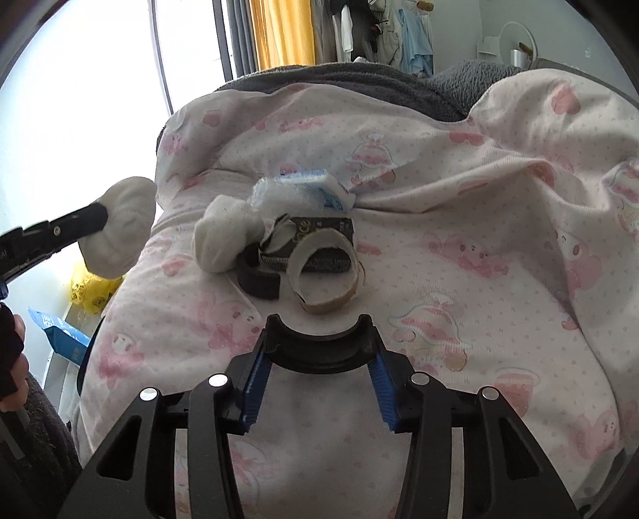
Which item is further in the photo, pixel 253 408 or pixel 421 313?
pixel 421 313

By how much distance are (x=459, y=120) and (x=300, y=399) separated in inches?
13.59

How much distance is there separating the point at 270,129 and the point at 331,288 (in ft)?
0.82

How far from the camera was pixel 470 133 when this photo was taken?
17.7 centimetres

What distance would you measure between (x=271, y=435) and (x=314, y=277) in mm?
113

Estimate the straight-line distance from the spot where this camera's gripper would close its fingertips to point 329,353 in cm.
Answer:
2.2

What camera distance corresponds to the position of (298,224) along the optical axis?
0.19 meters

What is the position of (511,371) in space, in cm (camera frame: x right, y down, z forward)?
(11.7, 6.2, 10.4)

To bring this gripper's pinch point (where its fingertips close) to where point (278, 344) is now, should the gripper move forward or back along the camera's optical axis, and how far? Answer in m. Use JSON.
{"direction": "back", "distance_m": 0.022}

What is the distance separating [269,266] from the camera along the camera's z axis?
0.599ft

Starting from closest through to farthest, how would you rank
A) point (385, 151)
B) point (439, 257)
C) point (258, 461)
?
point (258, 461), point (439, 257), point (385, 151)

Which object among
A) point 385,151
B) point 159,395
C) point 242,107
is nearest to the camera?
point 159,395

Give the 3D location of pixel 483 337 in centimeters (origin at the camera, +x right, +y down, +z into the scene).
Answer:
(10.5, 4.4, 12.8)

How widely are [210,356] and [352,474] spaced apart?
0.334 ft

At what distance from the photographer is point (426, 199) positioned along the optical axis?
191mm

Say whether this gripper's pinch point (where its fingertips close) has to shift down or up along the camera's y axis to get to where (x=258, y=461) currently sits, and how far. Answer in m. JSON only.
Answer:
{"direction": "down", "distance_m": 0.054}

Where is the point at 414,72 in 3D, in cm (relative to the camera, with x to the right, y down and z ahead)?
(72.5, -149.4, 130.0)

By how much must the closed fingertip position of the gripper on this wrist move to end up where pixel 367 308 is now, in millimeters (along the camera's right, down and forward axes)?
(30, -12, 23)

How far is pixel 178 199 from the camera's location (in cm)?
33.8

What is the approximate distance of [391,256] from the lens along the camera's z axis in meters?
0.20

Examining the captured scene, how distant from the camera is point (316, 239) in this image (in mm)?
171

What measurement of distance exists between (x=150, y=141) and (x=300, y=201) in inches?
78.70

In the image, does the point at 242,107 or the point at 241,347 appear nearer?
the point at 241,347

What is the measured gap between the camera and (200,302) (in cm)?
16.3

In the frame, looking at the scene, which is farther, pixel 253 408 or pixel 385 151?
pixel 385 151

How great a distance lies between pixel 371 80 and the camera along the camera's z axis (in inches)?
11.16

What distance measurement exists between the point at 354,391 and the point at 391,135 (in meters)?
0.22
